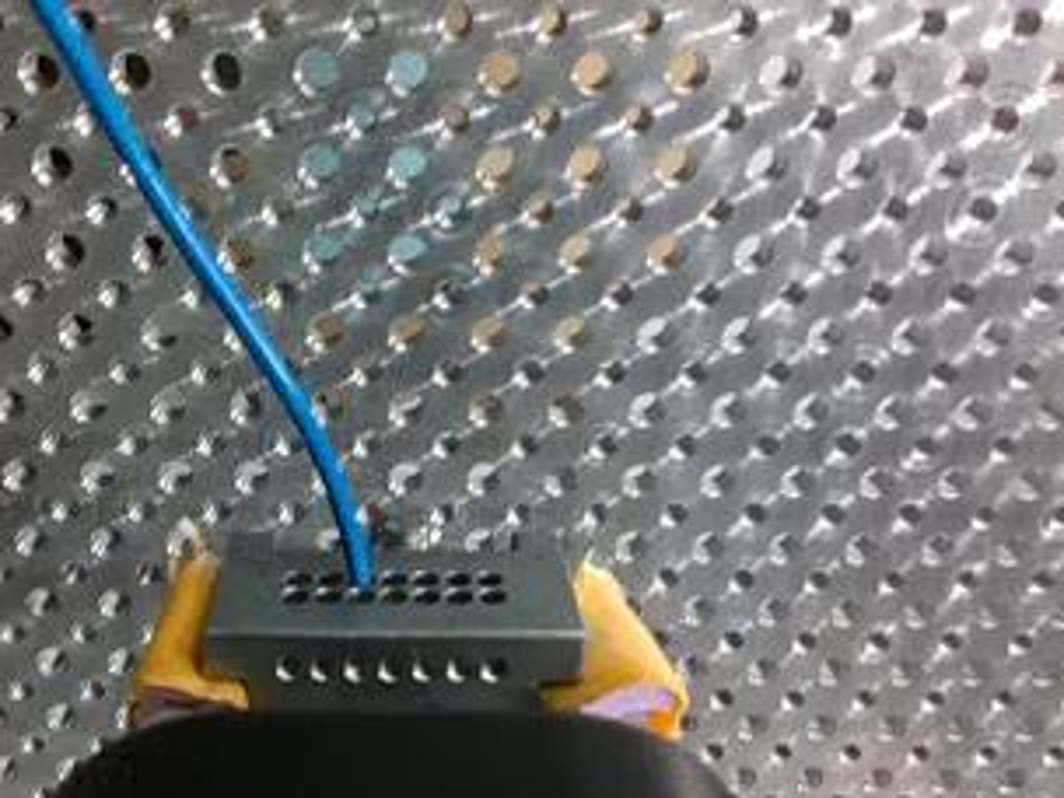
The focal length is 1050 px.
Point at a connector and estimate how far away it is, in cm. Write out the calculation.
Pixel: (393, 614)
Endpoints: (208, 621), (582, 621)
Size in the image = 582 − 208 = 374 px
Actual size ≈ 4.0 cm
Distance = focal length × actual size / size in the image = 1050 × 4.0 / 374 = 11.2 cm
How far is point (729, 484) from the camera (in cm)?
27.5
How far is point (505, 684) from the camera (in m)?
0.11
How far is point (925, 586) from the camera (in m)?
0.29
